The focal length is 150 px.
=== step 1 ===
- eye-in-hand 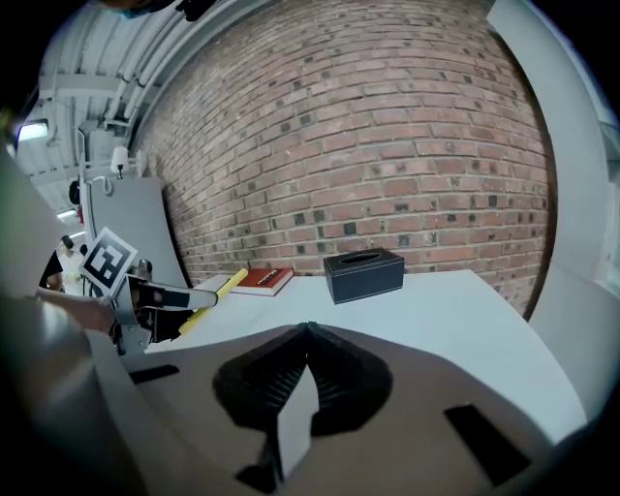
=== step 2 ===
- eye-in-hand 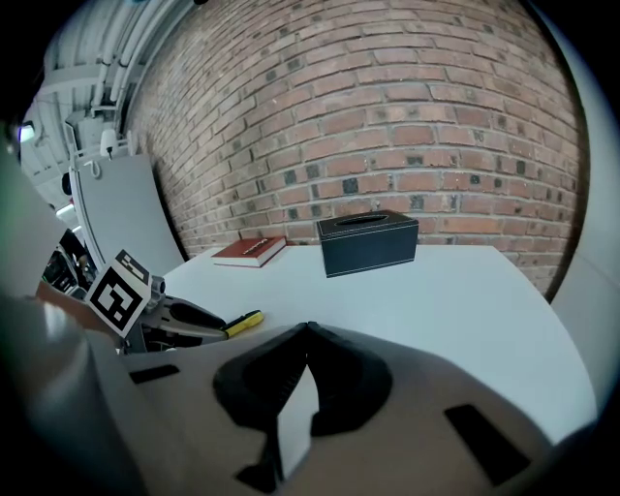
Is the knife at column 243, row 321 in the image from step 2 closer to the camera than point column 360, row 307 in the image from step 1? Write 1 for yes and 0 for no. 1
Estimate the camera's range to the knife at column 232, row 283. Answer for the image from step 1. 21.6 cm
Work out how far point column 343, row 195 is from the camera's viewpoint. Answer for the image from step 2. 39.3 cm
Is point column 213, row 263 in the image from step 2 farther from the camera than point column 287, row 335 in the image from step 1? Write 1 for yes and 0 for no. 1
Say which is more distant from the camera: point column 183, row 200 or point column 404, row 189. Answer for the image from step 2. Point column 183, row 200
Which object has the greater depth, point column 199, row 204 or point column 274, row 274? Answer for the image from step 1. Point column 199, row 204
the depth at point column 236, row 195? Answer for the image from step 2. 52.5 cm
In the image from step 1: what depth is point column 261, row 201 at 55.8 cm
